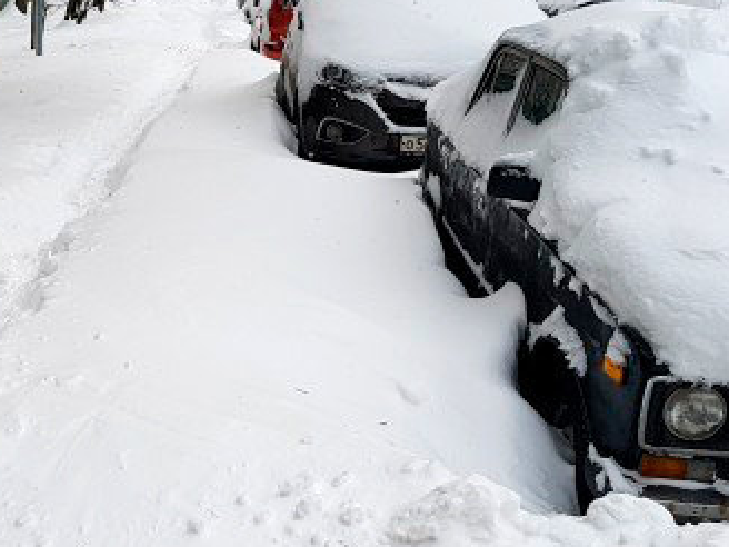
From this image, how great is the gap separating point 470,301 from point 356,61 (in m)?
3.84

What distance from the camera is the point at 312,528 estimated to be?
10.6 feet

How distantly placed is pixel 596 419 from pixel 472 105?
279cm

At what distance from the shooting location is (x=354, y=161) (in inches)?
336

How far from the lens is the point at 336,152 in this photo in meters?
8.51

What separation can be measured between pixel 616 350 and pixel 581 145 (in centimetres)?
126

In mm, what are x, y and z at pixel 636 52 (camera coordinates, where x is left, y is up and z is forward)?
(-1131, 940, 5088)

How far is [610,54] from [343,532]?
2.77 m

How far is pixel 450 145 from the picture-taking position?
637cm

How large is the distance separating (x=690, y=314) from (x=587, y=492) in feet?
2.33

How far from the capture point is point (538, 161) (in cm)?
484

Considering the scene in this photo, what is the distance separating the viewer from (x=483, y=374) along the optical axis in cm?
454

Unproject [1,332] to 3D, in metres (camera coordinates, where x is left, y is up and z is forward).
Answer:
(1.65, -0.27, 5.02)

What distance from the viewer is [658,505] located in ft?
10.9

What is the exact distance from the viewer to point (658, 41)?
5.16m

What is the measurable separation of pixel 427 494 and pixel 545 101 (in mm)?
2521

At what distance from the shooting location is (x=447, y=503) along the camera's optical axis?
10.5 feet

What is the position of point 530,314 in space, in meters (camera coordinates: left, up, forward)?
(-0.62, -0.16, 4.57)
